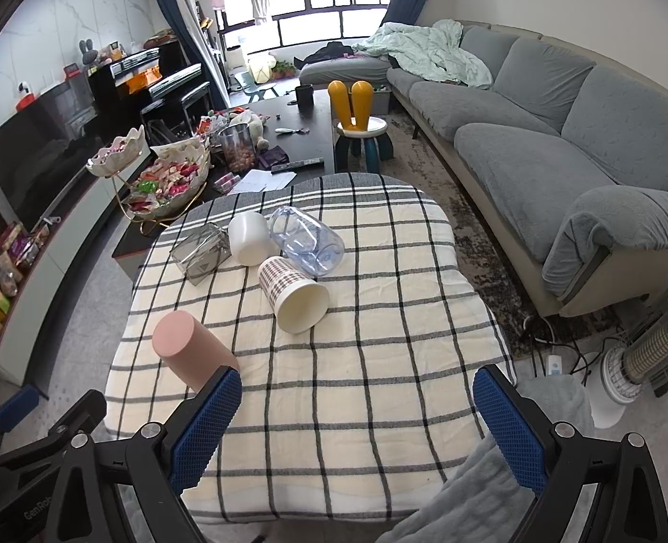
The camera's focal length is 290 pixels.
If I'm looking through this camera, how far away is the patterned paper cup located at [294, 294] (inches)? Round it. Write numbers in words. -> thirteen inches
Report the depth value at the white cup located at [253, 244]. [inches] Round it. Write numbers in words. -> seventeen inches
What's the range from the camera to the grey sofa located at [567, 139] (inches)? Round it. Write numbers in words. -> thirty-seven inches
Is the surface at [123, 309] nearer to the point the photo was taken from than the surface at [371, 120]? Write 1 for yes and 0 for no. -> 1
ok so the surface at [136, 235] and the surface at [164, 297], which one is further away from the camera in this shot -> the surface at [136, 235]
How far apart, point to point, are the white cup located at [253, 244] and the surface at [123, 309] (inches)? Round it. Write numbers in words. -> forty-five inches
